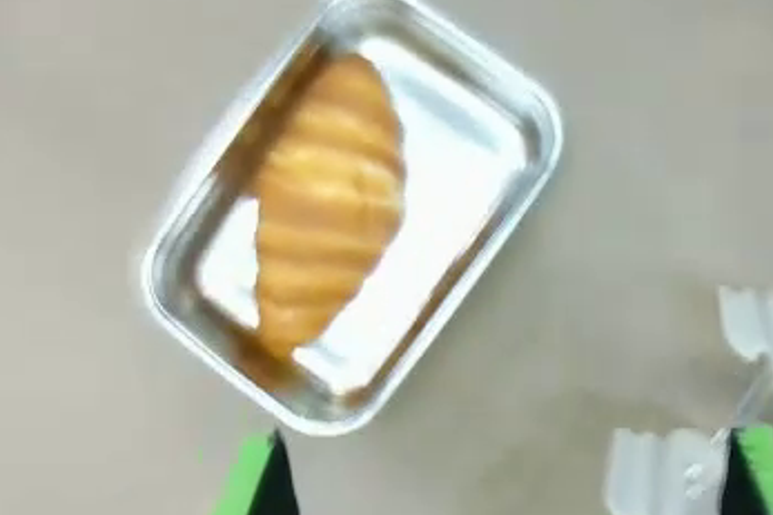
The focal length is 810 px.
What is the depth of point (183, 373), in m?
0.395
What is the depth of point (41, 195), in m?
0.401
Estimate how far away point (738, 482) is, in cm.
12.3
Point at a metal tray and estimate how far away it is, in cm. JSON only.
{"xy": [480, 123], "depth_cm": 40.4}
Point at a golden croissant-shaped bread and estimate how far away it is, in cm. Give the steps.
Pixel: (330, 177)
Edge pixels: (329, 65), (329, 324)
Size in pixels = 324 - 65 = 259 px
True size ≈ 12.2 cm
Distance from the camera = focal length · true size / size in pixels = 810 · 12.2 / 259 = 38.2 cm
